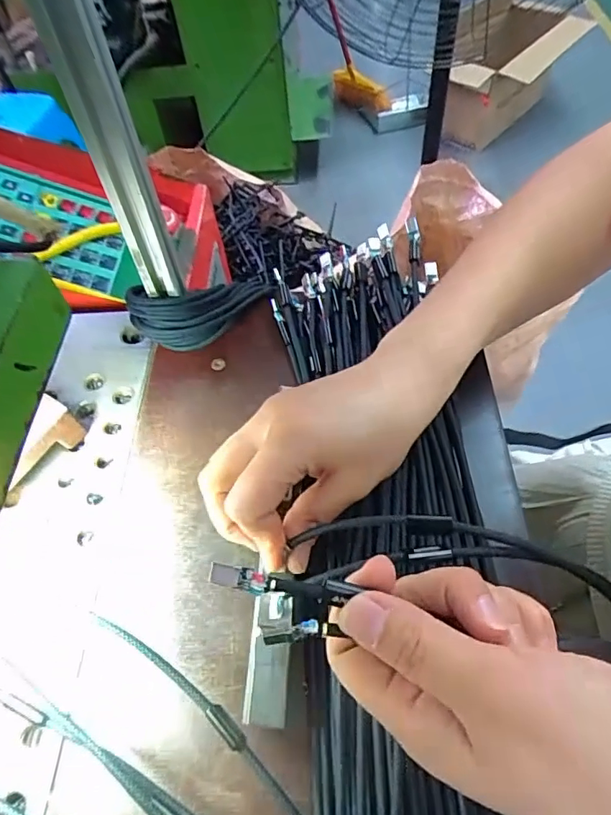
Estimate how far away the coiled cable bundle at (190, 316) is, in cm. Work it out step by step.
Edges: (126, 300), (271, 294)
Real size ~ 10.1 cm
Size in pixels = sqrt((271 - 126)**2 + (300 - 294)**2) = 145 px
Focal length ~ 510 px
Depth = focal length * real size / size in pixels = 510 * 10.1 / 145 = 35.5 cm
